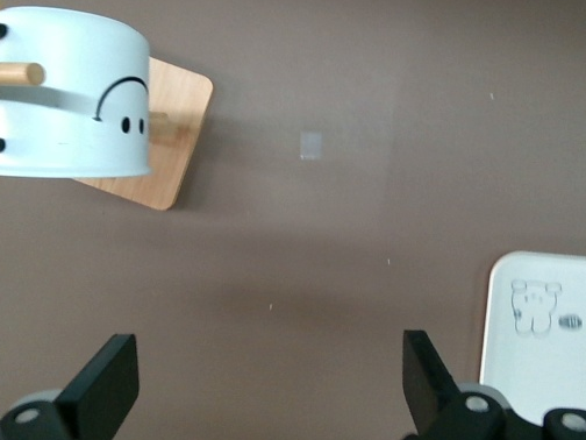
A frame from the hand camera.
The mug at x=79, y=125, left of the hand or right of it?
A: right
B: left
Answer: B: left
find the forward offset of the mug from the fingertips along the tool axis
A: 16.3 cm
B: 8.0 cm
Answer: B: 8.0 cm
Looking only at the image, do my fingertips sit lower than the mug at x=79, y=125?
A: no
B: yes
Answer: B: yes
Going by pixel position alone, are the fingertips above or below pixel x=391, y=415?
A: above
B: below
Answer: A: above
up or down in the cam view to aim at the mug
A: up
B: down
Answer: A: up
